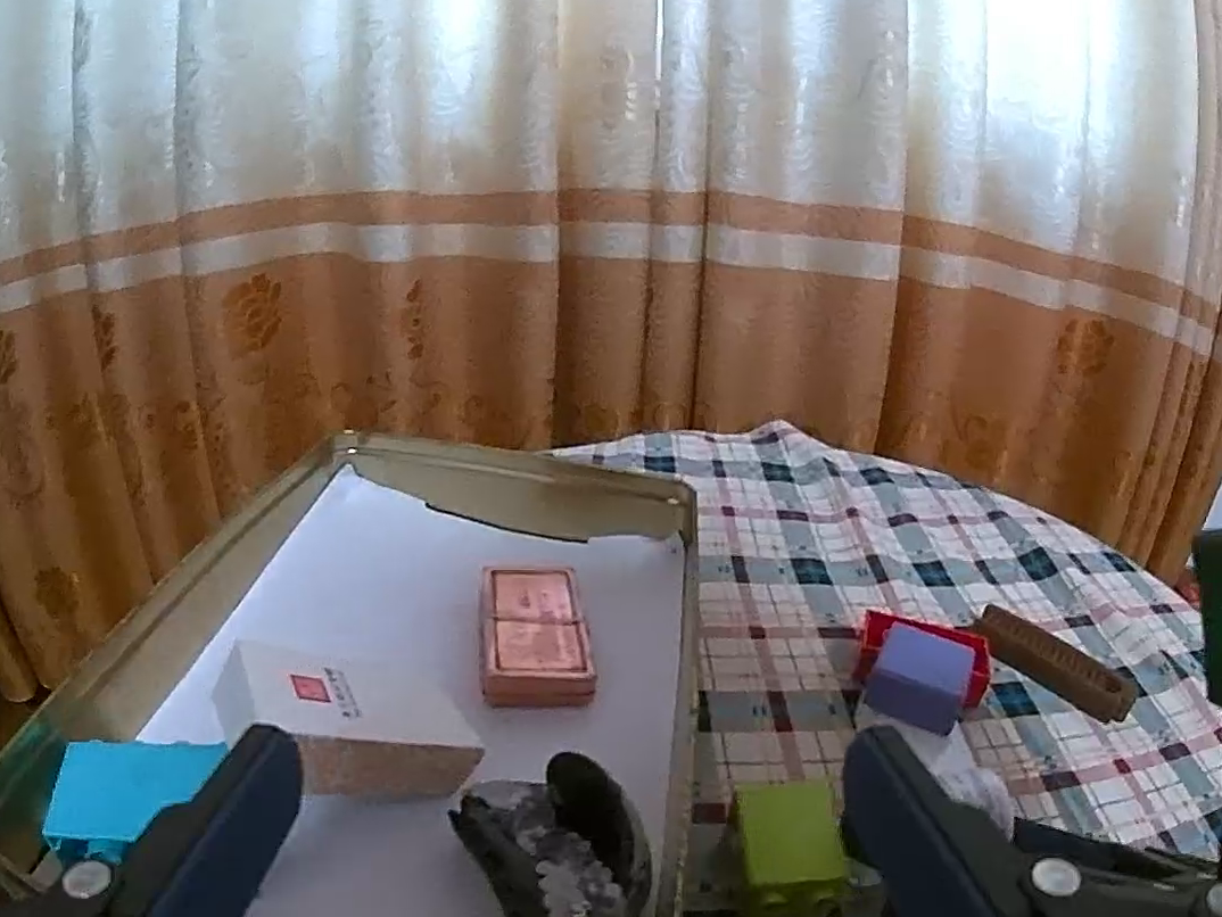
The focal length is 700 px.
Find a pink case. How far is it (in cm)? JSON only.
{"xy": [536, 634], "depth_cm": 27.7}
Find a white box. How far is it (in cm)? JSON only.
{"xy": [352, 717], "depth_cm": 19.3}
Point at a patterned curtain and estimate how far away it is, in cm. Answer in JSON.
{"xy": [589, 159], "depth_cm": 56.1}
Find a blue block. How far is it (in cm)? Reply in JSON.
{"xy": [130, 791], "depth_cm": 16.6}
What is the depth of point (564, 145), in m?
0.560
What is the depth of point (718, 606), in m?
0.343
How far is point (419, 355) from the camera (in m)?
0.643
